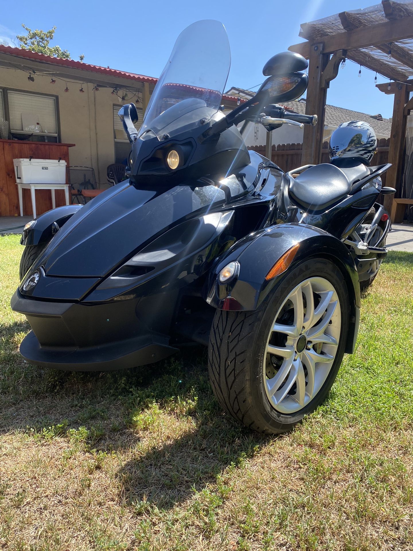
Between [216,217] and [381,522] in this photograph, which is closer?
[381,522]

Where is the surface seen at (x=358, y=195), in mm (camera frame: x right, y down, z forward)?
(1158, -610, 3188)

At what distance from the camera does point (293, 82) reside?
1879 mm

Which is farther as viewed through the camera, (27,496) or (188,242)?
(188,242)

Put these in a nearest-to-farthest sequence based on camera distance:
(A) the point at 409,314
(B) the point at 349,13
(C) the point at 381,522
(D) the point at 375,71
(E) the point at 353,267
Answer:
(C) the point at 381,522 → (E) the point at 353,267 → (A) the point at 409,314 → (B) the point at 349,13 → (D) the point at 375,71

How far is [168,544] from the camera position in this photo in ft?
4.25

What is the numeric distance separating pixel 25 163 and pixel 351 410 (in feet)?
29.3

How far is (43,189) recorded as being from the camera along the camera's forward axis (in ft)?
32.8

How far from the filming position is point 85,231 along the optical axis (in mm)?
2002

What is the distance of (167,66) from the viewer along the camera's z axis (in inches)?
102

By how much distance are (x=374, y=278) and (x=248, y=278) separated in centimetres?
327

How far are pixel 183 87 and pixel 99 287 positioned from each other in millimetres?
1366

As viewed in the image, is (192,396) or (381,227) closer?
(192,396)

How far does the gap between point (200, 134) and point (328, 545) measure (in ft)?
5.89

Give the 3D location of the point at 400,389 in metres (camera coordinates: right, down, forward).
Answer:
(1.03, 0.60, 2.23)

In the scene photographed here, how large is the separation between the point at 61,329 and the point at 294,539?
3.90 feet

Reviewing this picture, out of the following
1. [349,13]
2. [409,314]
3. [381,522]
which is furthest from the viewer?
[349,13]

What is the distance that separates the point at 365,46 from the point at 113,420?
791 centimetres

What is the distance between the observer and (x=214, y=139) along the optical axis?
215 centimetres

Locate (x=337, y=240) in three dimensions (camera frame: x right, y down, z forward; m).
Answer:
(0.63, -0.17, 2.01)

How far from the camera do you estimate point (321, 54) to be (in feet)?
25.9

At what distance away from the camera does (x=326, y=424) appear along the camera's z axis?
1.92 meters

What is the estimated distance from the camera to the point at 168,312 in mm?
1954
